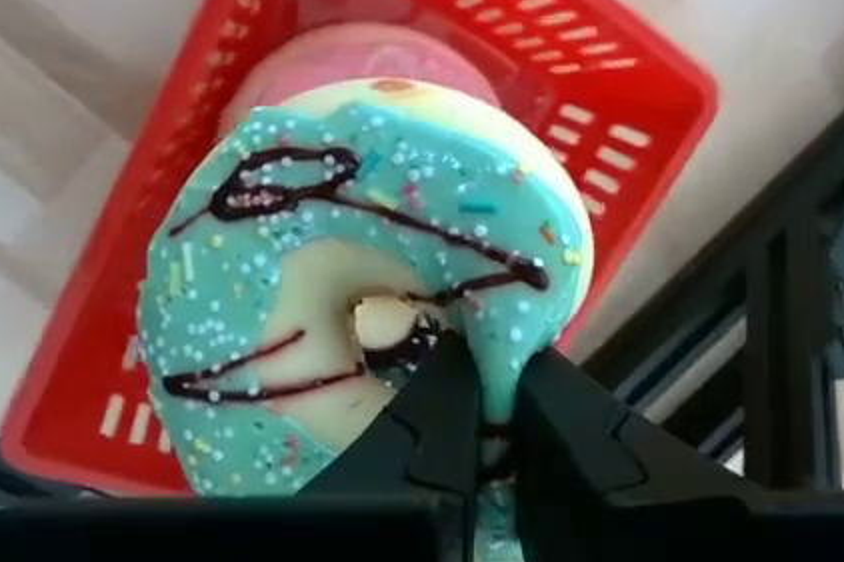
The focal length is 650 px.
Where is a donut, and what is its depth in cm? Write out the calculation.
Position in the image: (373, 227)
Opposite edges: (140, 336), (584, 213)
Span in the image = √((584 - 140)² + (336 - 213)²) = 461 px
Actual span ≈ 7.1 cm
Distance = focal length · actual span / span in the image = 650 · 7.1 / 461 = 10.0 cm
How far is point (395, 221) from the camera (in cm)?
9.2
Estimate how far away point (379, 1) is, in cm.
17.9
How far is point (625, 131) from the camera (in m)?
0.176
